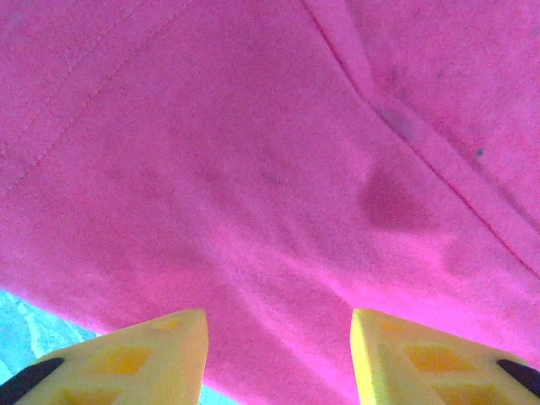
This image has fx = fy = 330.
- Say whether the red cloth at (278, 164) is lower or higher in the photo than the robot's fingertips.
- Higher.
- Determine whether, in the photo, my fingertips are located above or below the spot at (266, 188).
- Below.
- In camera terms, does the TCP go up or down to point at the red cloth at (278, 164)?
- Up.
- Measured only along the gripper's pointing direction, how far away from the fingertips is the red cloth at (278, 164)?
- 28mm.
